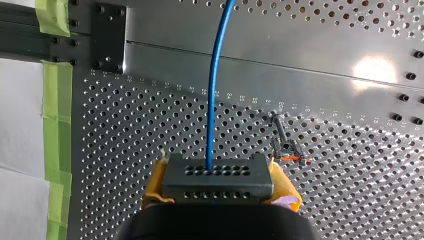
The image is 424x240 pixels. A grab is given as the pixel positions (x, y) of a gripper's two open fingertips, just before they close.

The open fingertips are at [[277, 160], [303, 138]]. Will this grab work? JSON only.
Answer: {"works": true}

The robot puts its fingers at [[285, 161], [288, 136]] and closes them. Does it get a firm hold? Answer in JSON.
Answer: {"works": true}

